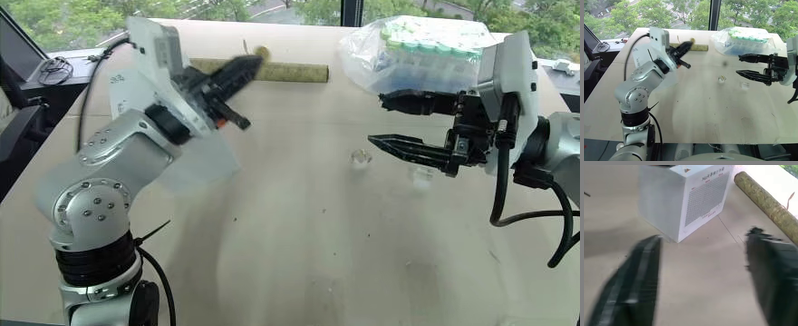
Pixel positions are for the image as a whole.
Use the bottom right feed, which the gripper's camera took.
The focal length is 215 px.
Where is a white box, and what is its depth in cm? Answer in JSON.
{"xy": [685, 197], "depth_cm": 35.9}
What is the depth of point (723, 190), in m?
0.47
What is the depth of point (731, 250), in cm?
42.8
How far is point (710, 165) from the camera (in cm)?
37.6
